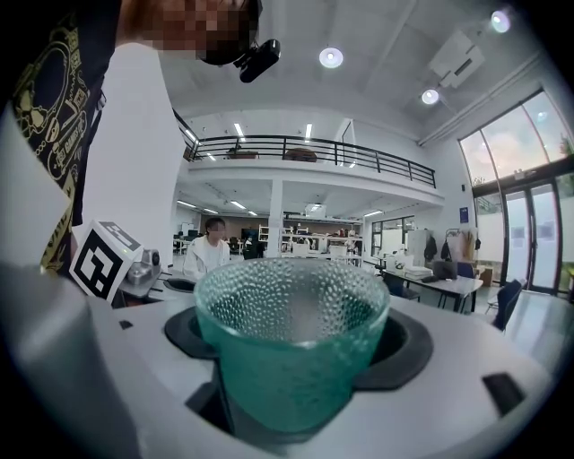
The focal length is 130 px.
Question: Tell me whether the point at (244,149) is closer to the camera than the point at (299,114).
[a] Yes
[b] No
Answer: [a] Yes

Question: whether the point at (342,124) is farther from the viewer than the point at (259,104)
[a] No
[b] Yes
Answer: [b] Yes

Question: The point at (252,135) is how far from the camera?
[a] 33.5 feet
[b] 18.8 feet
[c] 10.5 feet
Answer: [c] 10.5 feet

